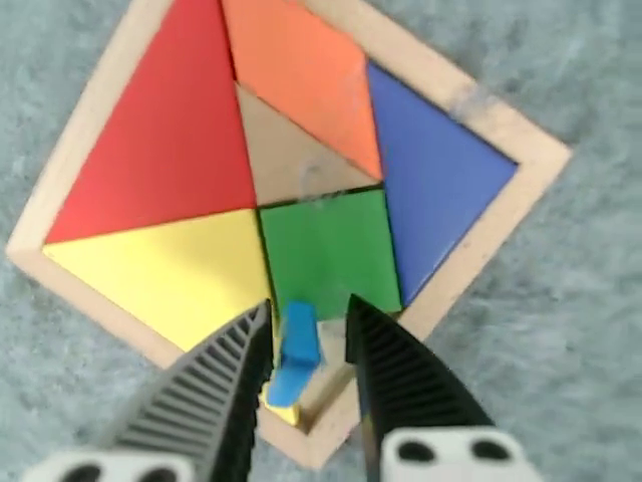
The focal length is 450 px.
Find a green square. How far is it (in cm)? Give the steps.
Location: (328, 245)
Endpoints: (270, 268), (392, 249)
Size in pixels = √((392 - 270)² + (268 - 249)²) = 123 px
Physical size ≈ 3.6 cm
Distance from the camera = focal length · physical size / size in pixels = 450 · 3.6 / 123 = 13.2 cm
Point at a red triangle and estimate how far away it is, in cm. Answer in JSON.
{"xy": [168, 161], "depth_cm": 13.1}
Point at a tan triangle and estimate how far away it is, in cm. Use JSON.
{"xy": [293, 166], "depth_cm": 12.7}
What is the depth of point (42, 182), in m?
0.14
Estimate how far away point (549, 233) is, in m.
0.13
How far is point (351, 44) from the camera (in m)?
0.12
